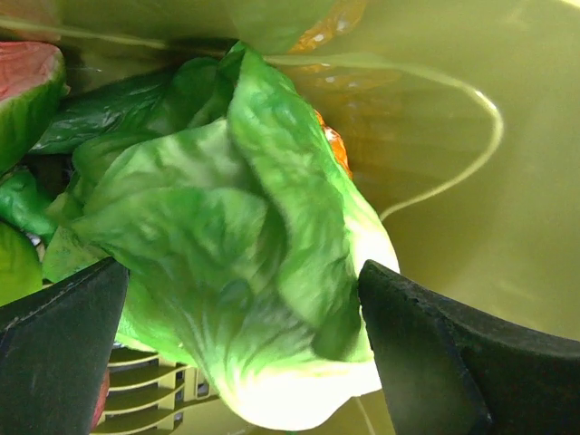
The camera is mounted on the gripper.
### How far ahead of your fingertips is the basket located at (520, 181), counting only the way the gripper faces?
approx. 2.4 cm

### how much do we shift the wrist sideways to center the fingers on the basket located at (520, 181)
right: 10.5 cm

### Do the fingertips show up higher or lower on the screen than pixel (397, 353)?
higher

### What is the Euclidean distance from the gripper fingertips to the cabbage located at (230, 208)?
approx. 3.9 cm

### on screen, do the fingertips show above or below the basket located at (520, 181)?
below

